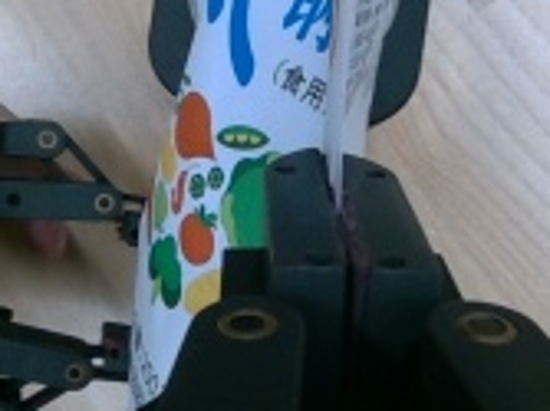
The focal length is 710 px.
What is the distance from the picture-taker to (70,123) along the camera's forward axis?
0.27 meters

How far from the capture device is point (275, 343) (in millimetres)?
70

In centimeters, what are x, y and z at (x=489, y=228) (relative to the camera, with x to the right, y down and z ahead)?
(8.0, 0.9, 26.9)

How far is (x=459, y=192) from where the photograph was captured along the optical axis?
0.27 m

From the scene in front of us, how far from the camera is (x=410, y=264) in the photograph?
0.08 meters

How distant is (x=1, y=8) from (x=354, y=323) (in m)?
0.24

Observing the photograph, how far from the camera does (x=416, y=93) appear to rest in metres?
0.27

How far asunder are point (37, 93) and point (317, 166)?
191mm

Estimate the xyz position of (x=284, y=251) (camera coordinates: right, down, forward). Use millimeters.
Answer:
(1, 5, 83)

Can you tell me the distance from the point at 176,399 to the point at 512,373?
3.1 cm

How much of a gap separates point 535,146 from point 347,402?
0.21 meters

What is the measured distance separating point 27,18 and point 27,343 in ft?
0.45

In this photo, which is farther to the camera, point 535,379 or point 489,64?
point 489,64

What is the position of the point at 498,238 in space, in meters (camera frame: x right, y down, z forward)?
(0.084, 0.012, 0.269)

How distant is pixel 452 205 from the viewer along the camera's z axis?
269 mm

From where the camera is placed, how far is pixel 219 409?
6.1 centimetres

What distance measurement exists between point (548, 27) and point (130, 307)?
0.626 feet

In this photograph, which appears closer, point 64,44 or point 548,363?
point 548,363

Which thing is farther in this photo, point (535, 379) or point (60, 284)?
point (60, 284)

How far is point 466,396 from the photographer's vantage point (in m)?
0.06

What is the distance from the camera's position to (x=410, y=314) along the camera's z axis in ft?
0.26
